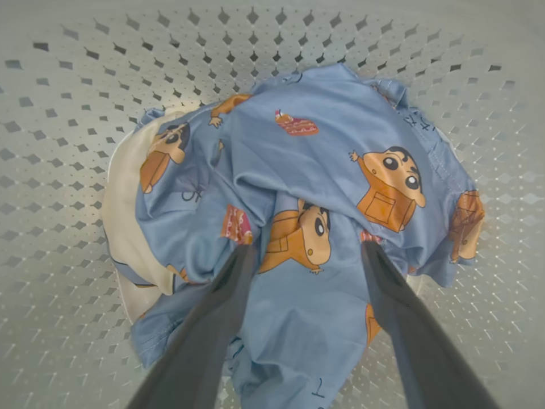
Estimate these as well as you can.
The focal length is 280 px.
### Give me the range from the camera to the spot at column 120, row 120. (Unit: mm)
about 184mm

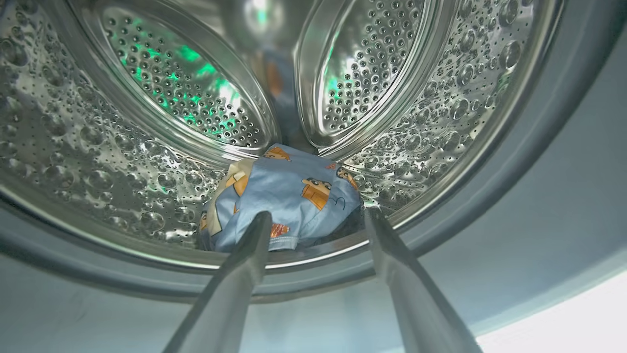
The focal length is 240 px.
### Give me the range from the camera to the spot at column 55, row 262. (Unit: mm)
about 130mm

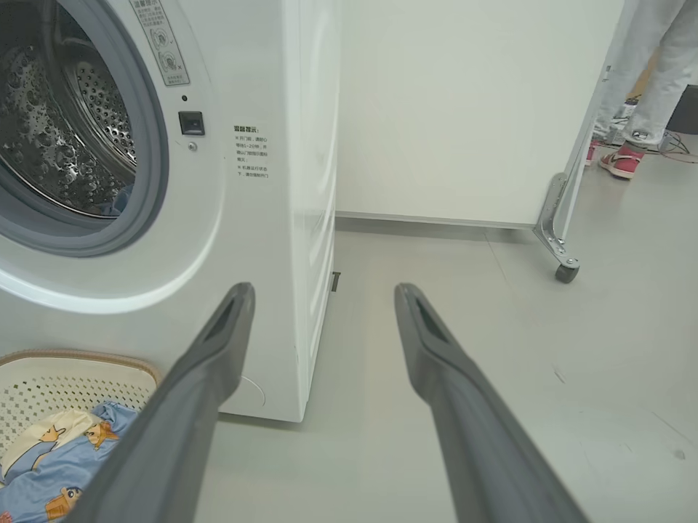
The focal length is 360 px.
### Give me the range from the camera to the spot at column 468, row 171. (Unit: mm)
about 1013mm

